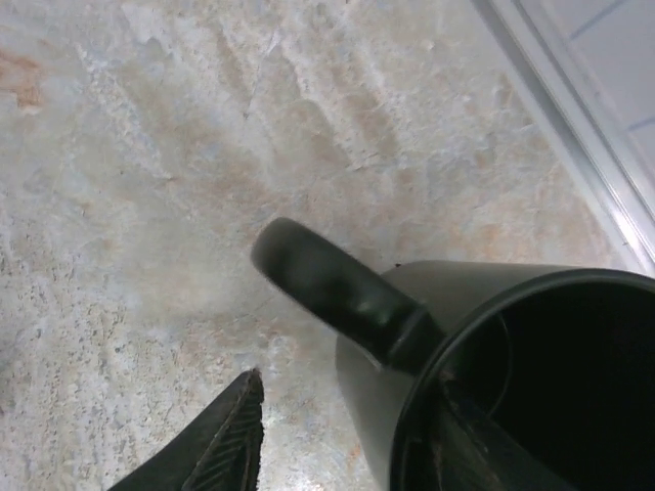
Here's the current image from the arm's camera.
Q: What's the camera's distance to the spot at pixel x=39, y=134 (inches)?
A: The spot at pixel x=39, y=134 is at a depth of 6.1 in.
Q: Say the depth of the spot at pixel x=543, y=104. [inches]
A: Relative to the camera, the spot at pixel x=543, y=104 sits at a depth of 7.2 in.
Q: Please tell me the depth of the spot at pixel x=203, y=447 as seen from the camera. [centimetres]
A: Measured from the camera, the spot at pixel x=203, y=447 is 6.1 cm away.
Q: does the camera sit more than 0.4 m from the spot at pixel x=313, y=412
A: No.
